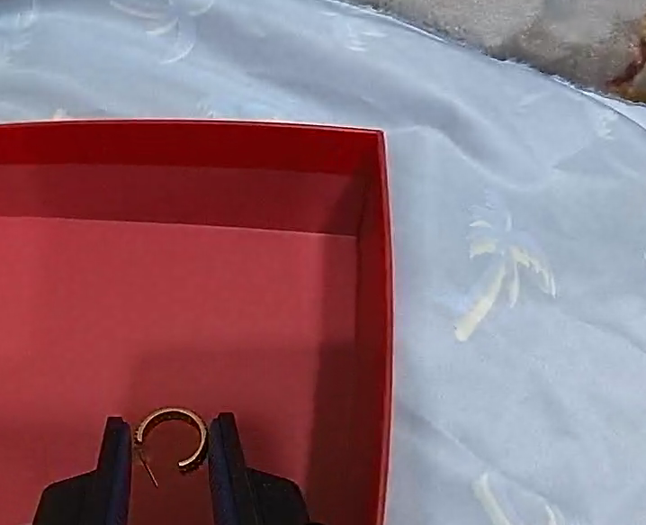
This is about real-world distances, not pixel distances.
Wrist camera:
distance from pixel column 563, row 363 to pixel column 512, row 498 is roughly 46 millimetres
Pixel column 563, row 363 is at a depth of 172 millimetres.
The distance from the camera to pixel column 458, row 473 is 159 millimetres.
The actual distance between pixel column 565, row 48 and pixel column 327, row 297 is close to 178 millimetres.
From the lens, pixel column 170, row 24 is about 213 millimetres away.
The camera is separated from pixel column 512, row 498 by 155 millimetres.
